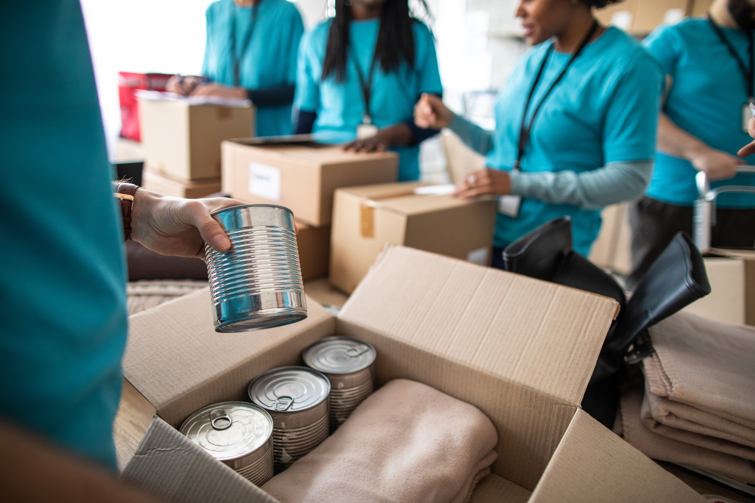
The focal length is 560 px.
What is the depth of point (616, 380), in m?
0.756
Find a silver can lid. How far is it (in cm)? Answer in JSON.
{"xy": [229, 429], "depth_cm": 63.4}
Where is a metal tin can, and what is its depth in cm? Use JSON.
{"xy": [256, 271], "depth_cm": 56.9}
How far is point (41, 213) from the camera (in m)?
0.398
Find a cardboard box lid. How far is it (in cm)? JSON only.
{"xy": [485, 318], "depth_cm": 75.6}
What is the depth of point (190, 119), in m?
1.474
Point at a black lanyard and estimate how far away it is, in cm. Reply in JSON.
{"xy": [537, 80], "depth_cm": 120.0}
